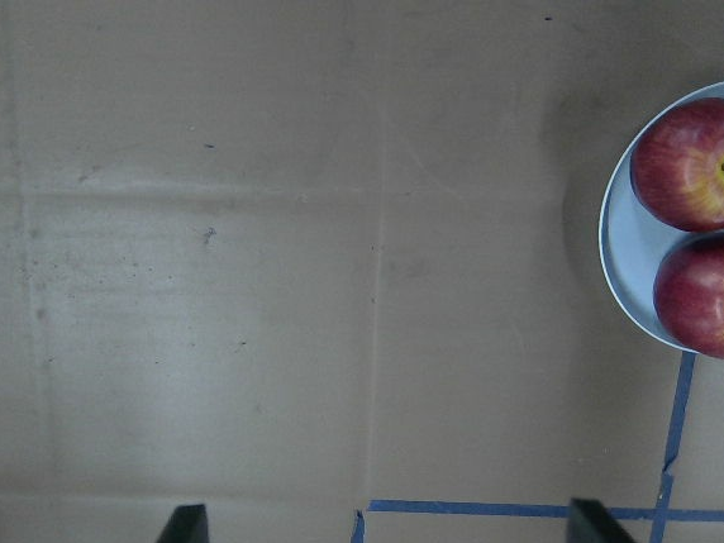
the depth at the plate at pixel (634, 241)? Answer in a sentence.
The plate sits 40.8 centimetres from the camera.

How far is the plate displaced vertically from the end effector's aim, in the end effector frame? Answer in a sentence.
In the gripper frame, the vertical correction needed to align with the plate is 7.3 centimetres up.

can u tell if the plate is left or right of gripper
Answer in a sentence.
The plate is positioned to the gripper's right.

